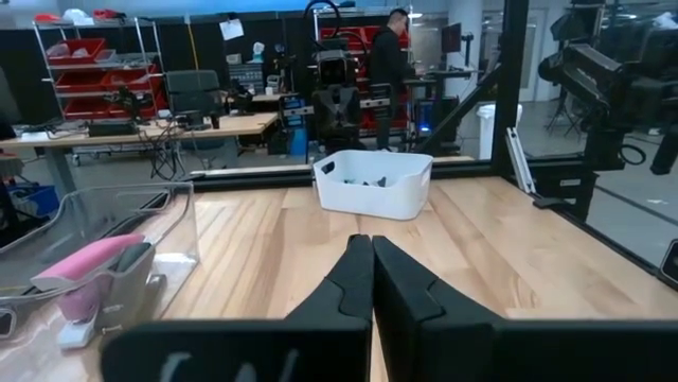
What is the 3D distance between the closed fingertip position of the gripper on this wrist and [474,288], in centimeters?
33.3

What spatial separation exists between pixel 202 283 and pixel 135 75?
17.989 feet

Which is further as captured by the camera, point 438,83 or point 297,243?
point 438,83

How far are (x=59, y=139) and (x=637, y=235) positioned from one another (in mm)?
3635

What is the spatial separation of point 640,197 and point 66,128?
4.314 meters

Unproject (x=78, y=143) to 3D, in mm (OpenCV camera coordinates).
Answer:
(-1534, -294, 1980)

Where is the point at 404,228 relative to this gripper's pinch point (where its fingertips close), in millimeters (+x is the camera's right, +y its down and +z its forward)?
(90, 36, 441)

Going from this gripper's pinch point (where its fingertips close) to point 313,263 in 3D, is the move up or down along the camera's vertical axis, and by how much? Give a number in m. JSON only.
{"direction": "down", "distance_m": 0.074}

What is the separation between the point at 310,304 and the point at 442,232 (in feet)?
1.618

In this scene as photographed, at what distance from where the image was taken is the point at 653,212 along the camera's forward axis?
8.051ft

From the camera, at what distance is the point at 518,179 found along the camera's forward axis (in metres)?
0.701

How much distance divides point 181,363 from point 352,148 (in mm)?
692

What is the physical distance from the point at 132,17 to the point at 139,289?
225.82 inches

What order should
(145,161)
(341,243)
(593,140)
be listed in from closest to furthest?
(341,243) < (593,140) < (145,161)

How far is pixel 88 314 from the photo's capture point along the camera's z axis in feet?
1.117

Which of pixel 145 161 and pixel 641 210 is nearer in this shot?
pixel 641 210

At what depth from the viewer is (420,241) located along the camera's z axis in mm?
507

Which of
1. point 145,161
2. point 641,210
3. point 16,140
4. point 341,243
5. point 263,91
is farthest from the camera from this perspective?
point 263,91

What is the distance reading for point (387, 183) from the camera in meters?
0.684

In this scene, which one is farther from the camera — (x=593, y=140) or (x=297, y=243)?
(x=593, y=140)

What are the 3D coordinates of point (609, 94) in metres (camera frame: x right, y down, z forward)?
(0.577, -0.214, 0.731)

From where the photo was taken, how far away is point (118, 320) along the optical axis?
1.137 ft

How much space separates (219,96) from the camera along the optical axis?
2355 mm

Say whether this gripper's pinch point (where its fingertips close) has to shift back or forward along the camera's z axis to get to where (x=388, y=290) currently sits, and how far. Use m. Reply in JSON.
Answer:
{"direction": "back", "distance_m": 0.030}

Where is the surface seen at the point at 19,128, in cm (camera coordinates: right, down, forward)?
(-219.8, -44.4, 231.6)

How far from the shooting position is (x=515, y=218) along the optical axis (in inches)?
22.26

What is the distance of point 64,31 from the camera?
458.0 centimetres
